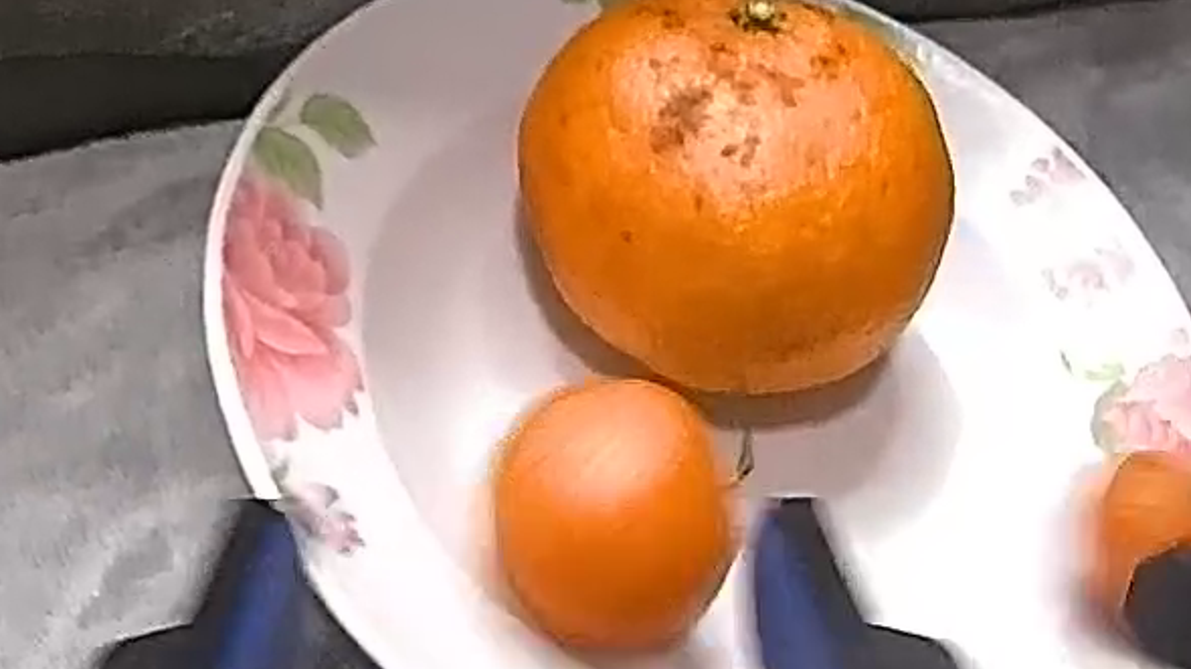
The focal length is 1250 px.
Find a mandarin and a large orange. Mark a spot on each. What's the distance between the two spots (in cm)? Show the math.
Mandarin: pixel (613, 506), depth ~ 14.7 cm
Large orange: pixel (737, 186), depth ~ 17.8 cm
Difference in the image plane ~ 4.4 cm
Depth difference = 17.8 - 14.7 = 3.1 cm
Total distance = sqrt(difference in the image plane**2 + depth difference**2) = sqrt(4.4**2 + 3.1**2) = 5.4 cm
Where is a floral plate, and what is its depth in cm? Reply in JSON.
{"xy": [377, 304], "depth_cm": 19.8}
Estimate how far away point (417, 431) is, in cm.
18.8
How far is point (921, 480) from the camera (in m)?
0.213
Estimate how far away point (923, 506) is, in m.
0.210
